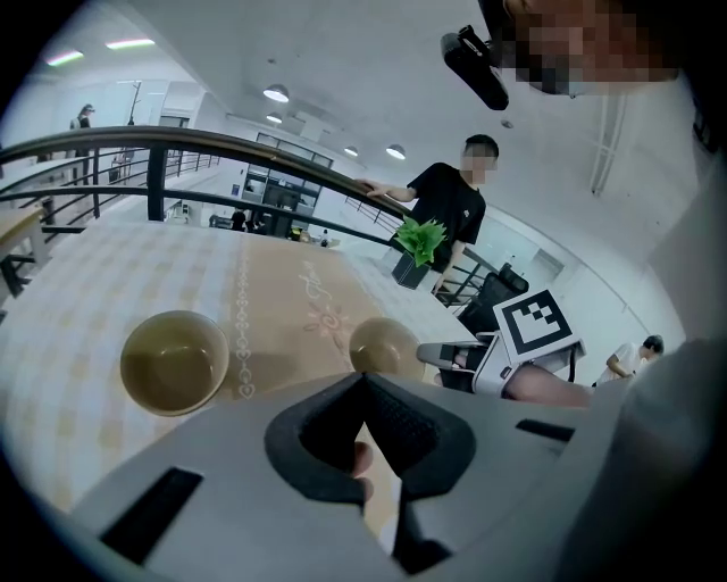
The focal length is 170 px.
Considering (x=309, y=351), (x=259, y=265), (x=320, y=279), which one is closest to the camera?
(x=309, y=351)

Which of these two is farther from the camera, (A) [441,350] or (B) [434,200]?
(B) [434,200]

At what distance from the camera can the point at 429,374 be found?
0.328m

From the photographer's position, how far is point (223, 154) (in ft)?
1.318

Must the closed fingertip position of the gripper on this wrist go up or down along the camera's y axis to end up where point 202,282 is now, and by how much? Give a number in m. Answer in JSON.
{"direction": "up", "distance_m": 0.060}

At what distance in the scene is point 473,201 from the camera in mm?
828

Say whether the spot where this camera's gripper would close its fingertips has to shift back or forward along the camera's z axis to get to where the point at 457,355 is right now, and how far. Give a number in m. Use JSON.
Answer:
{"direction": "forward", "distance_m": 0.068}

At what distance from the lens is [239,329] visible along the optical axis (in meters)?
0.225

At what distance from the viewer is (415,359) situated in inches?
9.33

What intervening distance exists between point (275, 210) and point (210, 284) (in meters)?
0.528

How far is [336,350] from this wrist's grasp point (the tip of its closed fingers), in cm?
18.8

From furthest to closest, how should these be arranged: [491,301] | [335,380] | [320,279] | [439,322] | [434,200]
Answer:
[491,301] → [434,200] → [439,322] → [320,279] → [335,380]

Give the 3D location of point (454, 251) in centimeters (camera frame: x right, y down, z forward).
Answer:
(59.0, -21.9, 100.1)

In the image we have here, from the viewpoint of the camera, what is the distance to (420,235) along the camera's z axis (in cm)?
50.8

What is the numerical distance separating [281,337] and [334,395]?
21.1 centimetres

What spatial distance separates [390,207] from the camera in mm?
832

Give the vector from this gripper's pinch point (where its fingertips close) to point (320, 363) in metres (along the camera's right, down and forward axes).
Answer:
(-0.072, 0.066, 0.139)

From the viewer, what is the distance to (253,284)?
31.1 cm

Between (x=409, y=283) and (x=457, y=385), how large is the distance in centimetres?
49.9

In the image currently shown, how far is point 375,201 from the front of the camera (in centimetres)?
78.2

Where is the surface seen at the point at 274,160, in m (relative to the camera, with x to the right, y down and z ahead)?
(-0.316, -0.453, 0.498)

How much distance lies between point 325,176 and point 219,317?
2.101 ft

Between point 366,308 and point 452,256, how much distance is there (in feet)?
2.768

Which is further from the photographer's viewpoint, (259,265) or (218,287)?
(259,265)

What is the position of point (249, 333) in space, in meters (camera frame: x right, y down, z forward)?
(-0.171, 0.072, 0.228)

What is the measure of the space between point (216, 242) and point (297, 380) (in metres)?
0.390

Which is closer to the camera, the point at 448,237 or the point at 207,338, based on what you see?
the point at 207,338
